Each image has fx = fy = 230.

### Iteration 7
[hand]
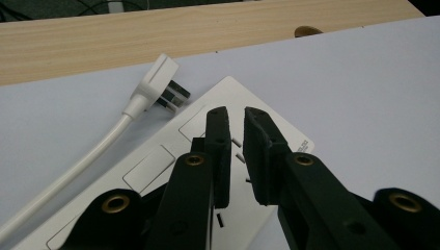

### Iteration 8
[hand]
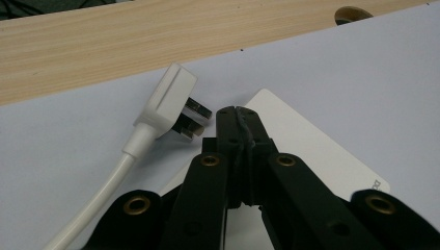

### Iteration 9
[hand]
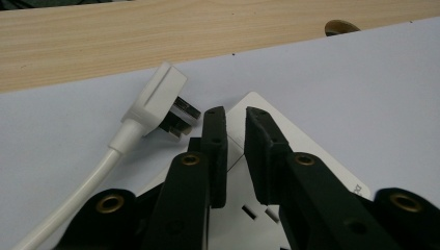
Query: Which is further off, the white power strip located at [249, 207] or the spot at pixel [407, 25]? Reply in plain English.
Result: That would be the spot at pixel [407, 25].
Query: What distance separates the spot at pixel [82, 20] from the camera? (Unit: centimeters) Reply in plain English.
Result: The depth is 19.0 cm.
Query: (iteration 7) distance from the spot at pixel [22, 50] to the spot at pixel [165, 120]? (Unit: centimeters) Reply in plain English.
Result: Approximately 15.7 cm.
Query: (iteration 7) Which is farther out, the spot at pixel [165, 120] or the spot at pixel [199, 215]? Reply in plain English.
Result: The spot at pixel [165, 120] is the more distant one.
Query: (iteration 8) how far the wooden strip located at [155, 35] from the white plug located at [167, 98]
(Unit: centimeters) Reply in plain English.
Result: Looks like 11.1 cm.
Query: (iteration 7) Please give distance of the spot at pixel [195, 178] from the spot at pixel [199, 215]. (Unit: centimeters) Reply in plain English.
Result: About 1.3 cm apart.
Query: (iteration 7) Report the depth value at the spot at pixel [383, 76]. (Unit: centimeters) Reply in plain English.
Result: 24.3 cm, roughly.
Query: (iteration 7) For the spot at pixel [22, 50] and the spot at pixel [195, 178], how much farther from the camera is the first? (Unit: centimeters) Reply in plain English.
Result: The gap is 14.1 cm.
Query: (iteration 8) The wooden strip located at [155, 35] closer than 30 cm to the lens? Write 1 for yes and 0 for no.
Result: 1
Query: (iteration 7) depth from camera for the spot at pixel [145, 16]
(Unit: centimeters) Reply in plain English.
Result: Around 25.6 cm.
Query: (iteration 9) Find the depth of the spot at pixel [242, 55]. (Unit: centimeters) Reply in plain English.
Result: Maybe 17.4 cm.
